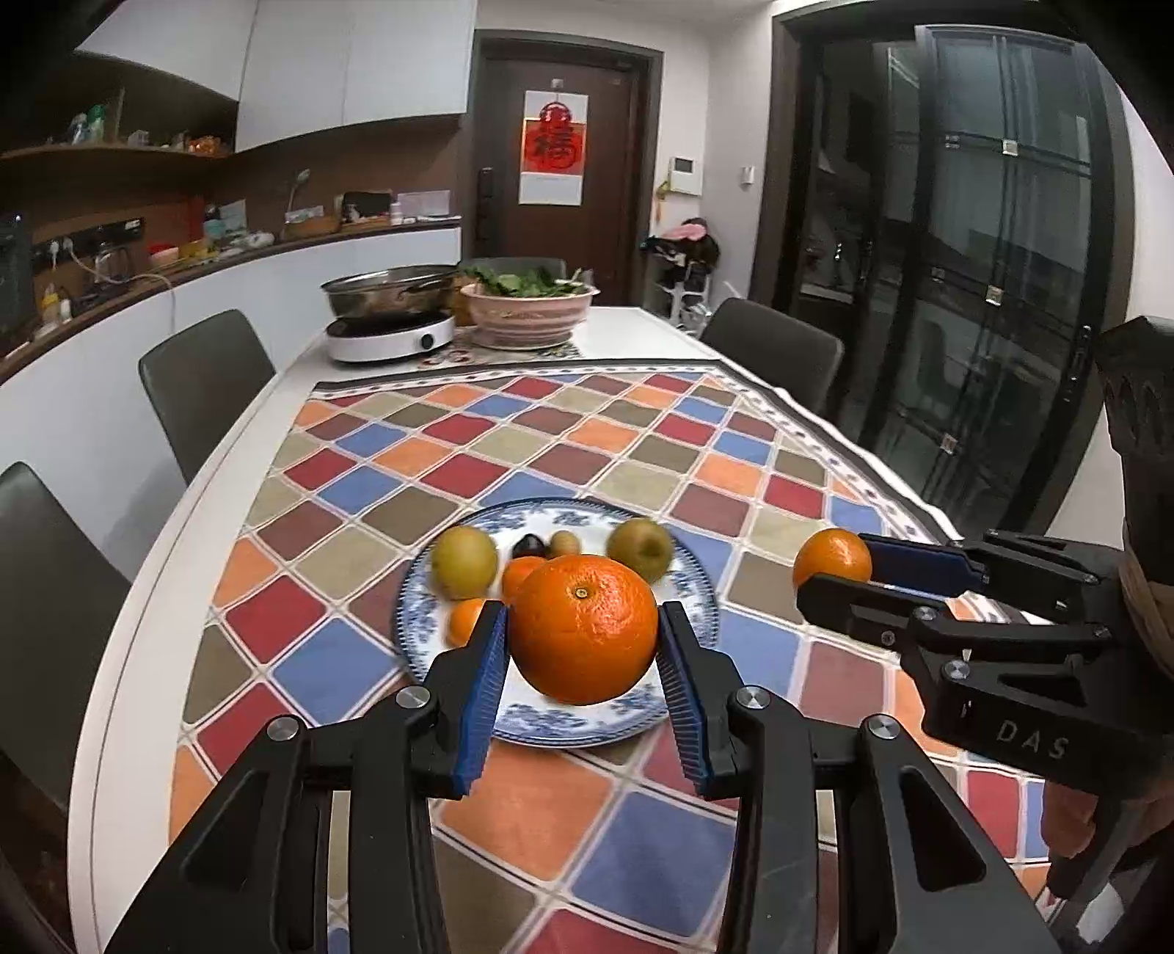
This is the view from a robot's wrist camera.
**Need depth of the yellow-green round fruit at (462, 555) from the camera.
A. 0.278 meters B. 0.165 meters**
A

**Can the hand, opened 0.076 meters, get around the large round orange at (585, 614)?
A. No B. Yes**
B

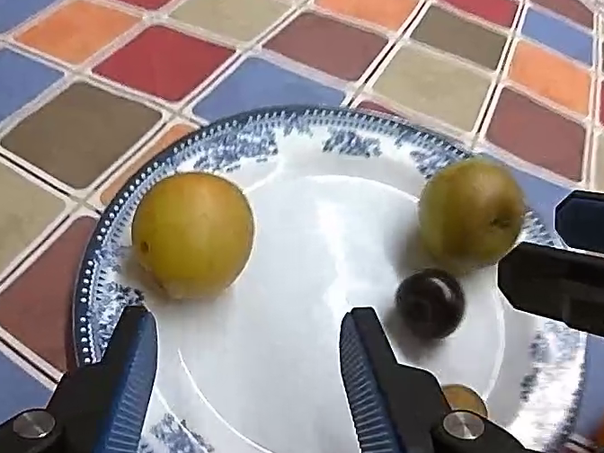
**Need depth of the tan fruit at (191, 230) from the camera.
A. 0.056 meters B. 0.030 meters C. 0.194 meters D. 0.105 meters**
C

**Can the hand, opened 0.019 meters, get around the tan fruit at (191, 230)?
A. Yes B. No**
B

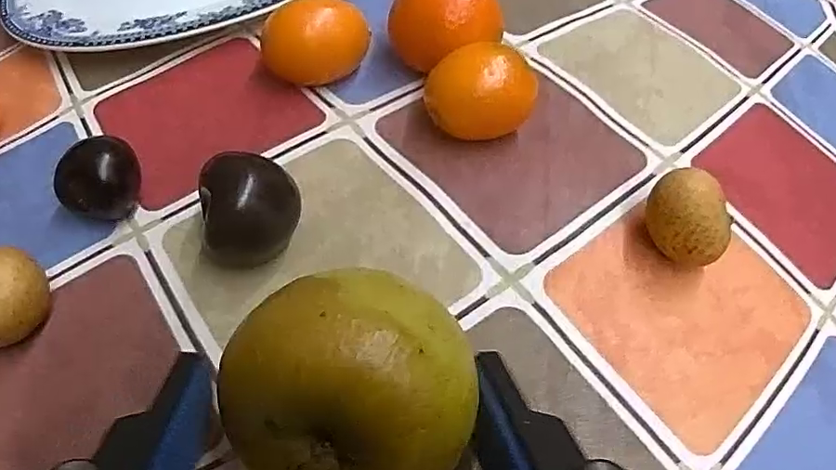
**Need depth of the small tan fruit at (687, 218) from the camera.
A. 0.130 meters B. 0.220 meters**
A

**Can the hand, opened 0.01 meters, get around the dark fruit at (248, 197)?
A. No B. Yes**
A

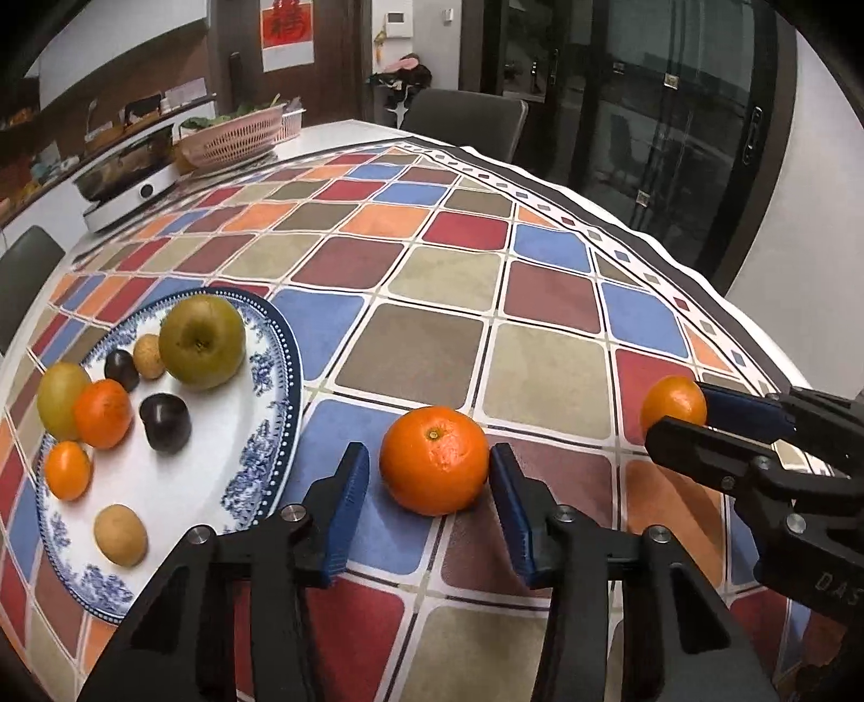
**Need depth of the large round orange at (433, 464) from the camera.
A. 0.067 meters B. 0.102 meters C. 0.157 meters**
B

